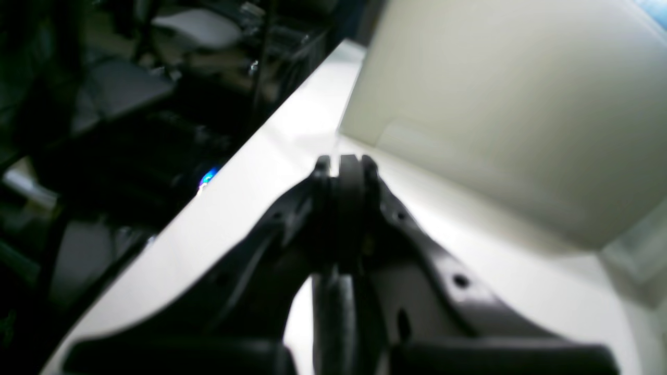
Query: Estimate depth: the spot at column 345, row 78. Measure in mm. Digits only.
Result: 1016
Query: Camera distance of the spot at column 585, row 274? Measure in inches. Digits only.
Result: 25.2
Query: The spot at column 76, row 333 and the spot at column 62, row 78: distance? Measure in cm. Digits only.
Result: 37.0
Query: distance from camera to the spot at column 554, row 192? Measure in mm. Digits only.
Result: 675
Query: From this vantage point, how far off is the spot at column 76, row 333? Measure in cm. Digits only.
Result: 30.4
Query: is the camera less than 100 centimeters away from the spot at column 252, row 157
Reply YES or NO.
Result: YES
